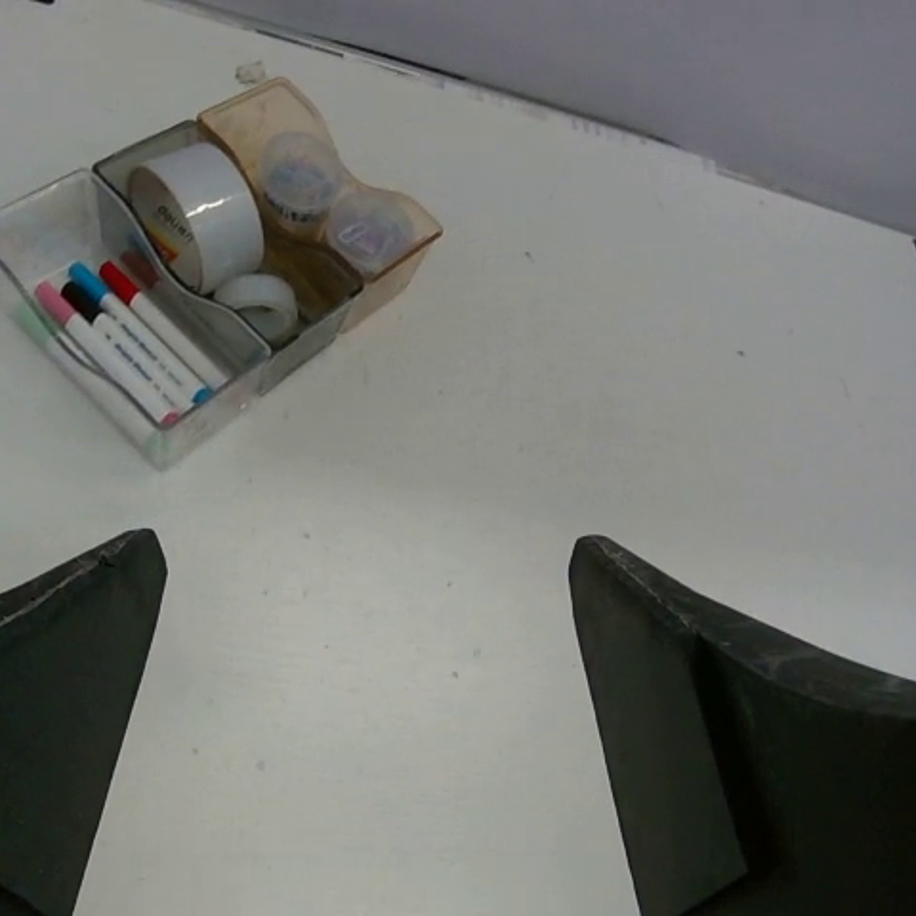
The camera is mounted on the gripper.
(1) Point to any containers, then give the depth in centimeters. It may not be in the frame, in which case answer 'N/A'.
Solution: (8, 245), 42.5 centimetres
